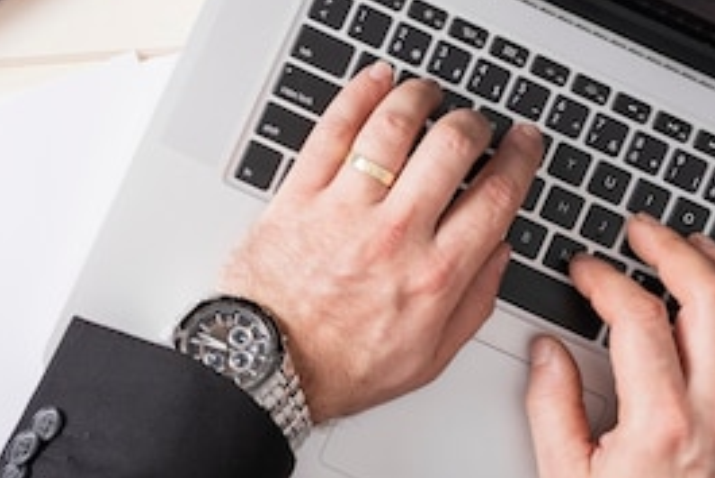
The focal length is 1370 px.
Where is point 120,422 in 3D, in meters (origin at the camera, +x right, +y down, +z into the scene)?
(-0.12, 0.09, 0.70)

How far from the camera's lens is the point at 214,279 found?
0.78 metres

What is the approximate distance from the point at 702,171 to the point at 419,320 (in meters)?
0.19

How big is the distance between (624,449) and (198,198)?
273 millimetres

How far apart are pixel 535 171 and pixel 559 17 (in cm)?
10

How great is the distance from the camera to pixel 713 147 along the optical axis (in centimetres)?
80

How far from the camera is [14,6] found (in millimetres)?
802

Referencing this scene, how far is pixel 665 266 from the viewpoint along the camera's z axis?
774 mm

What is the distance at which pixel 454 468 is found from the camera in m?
0.80

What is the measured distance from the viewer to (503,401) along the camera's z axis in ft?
2.62

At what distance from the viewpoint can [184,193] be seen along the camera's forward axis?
2.53 ft

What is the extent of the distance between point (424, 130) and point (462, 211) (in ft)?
0.18

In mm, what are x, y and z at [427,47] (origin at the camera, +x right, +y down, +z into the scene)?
(40, -110, 786)

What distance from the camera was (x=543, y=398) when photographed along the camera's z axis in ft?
2.56

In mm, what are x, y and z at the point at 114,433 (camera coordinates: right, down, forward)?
(-124, 99, 701)

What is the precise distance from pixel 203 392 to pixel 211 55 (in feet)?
0.64

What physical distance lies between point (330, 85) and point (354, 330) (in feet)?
0.46

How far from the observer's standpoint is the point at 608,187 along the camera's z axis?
2.61ft
